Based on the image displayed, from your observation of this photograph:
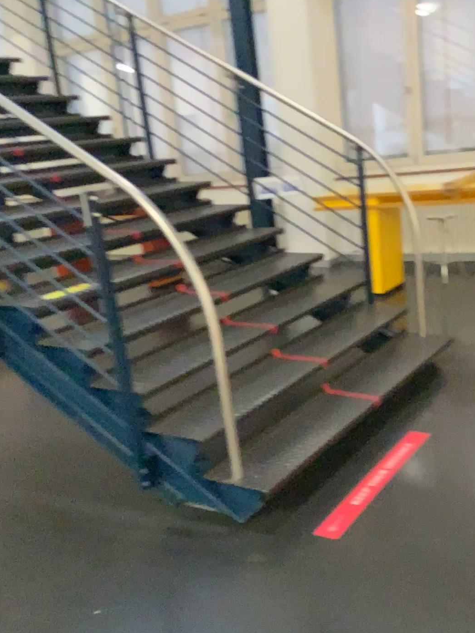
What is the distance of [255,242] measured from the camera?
4692 millimetres

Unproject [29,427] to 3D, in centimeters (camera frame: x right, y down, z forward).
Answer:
(-123, 66, 430)

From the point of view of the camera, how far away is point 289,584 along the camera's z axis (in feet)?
8.00

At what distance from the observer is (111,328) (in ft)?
9.75

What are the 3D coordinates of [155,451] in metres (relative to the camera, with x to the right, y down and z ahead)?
(-0.35, 0.58, 3.07)

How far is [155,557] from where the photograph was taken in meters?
2.73

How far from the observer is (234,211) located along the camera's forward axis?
4.88 m

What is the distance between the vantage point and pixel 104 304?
2.98 meters

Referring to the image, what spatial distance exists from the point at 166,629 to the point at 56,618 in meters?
0.41

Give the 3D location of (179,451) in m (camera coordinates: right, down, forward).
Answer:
(-0.24, 0.57, 3.01)

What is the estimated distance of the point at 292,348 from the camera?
3946 millimetres

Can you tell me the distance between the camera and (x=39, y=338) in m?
3.36

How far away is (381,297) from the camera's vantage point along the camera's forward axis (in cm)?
478

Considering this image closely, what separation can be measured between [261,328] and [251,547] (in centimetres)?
150

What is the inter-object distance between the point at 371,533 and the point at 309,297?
6.68ft

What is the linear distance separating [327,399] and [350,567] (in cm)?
118
